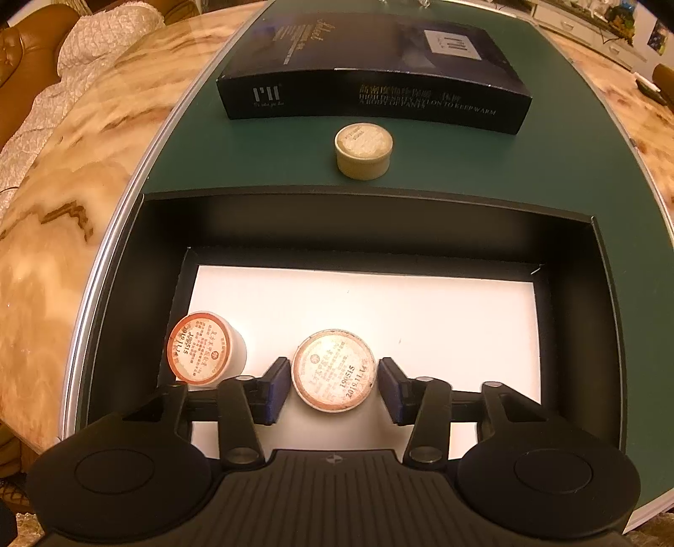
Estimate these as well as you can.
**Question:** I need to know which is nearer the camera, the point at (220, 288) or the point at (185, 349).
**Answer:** The point at (185, 349)

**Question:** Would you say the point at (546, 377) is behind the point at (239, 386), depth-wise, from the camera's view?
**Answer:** Yes

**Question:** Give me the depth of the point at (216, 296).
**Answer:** 18.6 cm

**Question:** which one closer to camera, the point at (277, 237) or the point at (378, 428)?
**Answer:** The point at (378, 428)

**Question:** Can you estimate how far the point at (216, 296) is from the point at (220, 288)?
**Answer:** 0.5 cm

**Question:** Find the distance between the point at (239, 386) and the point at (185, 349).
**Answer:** 7.9 cm

